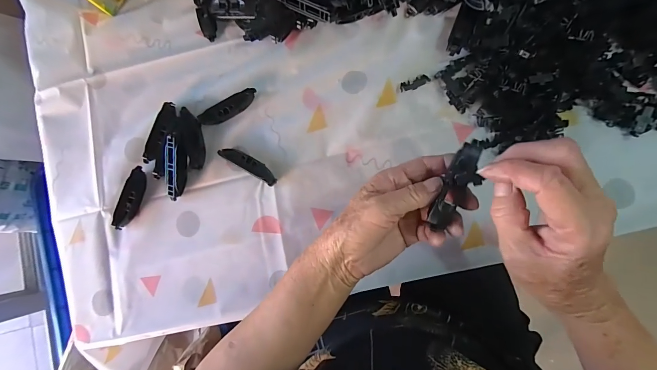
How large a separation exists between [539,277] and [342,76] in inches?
11.45

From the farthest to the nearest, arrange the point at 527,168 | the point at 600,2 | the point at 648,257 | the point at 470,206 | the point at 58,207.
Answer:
the point at 648,257, the point at 58,207, the point at 600,2, the point at 470,206, the point at 527,168

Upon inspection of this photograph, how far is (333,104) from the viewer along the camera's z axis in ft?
1.25

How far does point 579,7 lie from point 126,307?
0.61 meters

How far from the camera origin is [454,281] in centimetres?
49.9

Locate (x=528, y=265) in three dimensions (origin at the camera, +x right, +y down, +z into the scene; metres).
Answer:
(0.139, 0.056, 0.217)

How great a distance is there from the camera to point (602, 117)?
337mm

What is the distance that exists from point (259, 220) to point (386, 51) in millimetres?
258

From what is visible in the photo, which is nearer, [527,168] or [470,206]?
[527,168]

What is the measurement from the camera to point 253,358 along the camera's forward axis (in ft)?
0.89

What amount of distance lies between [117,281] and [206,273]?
118mm

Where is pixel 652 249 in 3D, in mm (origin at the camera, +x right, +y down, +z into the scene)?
(836, 167, 807)

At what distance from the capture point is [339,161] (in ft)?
1.24

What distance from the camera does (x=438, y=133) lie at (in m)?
0.36

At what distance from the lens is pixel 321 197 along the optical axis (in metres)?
0.38

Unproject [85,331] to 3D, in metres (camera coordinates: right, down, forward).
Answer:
(-0.308, 0.186, 0.397)

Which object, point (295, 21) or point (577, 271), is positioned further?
point (295, 21)

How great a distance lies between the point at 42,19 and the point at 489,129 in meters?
0.61

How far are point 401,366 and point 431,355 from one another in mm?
36

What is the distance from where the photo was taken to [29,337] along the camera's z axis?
3.419ft

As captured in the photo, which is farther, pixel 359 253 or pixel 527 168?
pixel 359 253

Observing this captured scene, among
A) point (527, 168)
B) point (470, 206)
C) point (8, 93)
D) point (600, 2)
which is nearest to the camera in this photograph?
point (527, 168)

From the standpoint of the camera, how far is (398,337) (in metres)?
0.34
